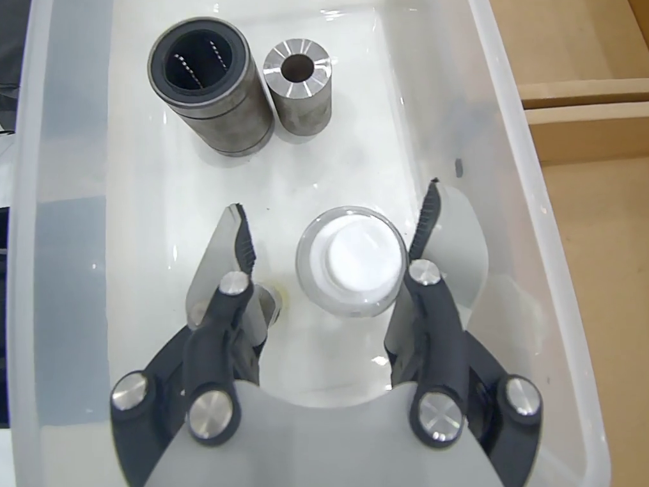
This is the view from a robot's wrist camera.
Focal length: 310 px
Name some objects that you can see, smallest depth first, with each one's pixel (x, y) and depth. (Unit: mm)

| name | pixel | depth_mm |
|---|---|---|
| hollow metal cylinder | [205, 70] | 177 |
| hollow metal cylinder | [297, 72] | 178 |

